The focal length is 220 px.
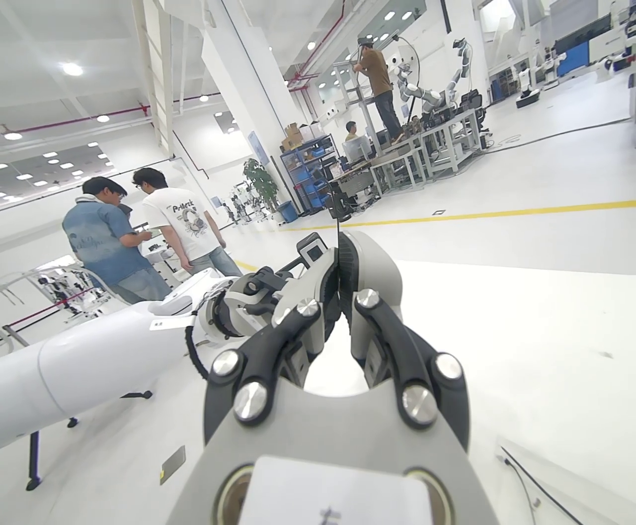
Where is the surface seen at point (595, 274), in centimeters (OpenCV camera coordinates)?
(46.4, 5.2, 39.8)

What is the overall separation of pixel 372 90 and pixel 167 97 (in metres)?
4.905

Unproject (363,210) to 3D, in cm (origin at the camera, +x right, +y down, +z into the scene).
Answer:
(48.1, -62.4, 398.1)

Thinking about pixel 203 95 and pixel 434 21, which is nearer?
pixel 434 21

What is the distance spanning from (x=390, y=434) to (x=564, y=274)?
562 millimetres

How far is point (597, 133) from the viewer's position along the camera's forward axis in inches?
104.47

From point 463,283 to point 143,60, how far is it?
7123 millimetres

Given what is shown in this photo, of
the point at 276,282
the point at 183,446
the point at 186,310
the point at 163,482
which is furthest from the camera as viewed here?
the point at 183,446

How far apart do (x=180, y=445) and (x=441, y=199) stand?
3326mm

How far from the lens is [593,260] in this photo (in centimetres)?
122.0

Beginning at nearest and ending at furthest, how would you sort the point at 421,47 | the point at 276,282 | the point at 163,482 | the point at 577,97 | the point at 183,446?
the point at 276,282 < the point at 163,482 < the point at 183,446 < the point at 577,97 < the point at 421,47

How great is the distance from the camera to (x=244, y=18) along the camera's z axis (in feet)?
14.170

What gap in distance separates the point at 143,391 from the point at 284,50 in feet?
23.519

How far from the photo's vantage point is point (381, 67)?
11.416 feet

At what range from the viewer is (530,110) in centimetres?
441.0

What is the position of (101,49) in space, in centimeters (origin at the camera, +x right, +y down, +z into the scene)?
(-453.6, -375.6, 421.5)

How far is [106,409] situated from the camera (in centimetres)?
186.1

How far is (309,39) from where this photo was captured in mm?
5663

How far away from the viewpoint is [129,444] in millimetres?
1425

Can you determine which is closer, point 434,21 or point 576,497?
point 576,497

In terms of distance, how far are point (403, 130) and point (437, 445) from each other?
4521mm

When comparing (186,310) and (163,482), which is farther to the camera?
(163,482)

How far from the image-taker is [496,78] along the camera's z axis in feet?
16.310
